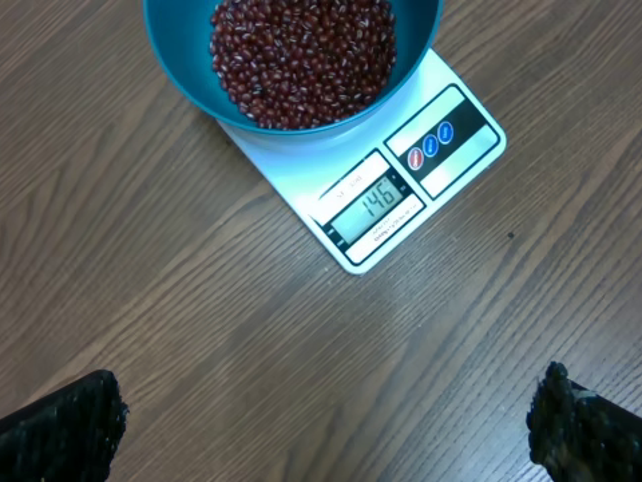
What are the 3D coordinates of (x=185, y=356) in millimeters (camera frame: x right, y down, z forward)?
(-102, 87, 331)

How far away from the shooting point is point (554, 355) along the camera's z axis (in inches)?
12.16

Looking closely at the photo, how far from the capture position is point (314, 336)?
1.064 feet

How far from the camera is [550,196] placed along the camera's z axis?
319mm

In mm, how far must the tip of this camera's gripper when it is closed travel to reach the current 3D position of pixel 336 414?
242

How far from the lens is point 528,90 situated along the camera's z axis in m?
0.33

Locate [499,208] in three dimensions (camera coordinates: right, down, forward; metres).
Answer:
(0.134, -0.025, 0.321)

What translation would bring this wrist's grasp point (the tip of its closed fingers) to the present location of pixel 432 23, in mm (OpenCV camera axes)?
(59, -152, 139)

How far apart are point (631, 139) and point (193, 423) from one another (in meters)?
0.39

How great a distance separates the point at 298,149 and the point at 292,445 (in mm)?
216

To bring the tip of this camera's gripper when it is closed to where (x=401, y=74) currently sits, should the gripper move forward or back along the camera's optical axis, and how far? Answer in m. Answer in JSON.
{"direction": "forward", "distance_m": 0.172}

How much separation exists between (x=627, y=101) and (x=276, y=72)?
265mm

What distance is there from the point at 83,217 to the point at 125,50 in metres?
0.14

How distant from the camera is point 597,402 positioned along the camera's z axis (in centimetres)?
7.7

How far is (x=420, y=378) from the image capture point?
31.5 centimetres

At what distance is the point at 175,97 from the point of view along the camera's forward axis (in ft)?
1.15

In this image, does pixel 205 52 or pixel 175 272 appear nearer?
pixel 205 52

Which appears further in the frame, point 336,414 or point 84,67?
point 84,67

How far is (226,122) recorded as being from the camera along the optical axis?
0.24m

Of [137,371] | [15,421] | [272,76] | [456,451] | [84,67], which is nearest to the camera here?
[15,421]

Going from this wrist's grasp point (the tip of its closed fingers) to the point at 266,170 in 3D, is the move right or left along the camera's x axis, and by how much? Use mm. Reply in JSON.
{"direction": "left", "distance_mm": 41}

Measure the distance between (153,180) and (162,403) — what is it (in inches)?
6.76

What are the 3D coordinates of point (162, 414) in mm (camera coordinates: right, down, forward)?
(-119, 130, 329)

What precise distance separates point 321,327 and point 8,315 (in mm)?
247

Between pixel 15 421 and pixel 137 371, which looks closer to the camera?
pixel 15 421

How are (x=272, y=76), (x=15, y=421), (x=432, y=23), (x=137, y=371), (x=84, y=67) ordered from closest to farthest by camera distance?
1. (x=15, y=421)
2. (x=432, y=23)
3. (x=272, y=76)
4. (x=137, y=371)
5. (x=84, y=67)

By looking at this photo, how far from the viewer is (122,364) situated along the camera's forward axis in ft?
1.10
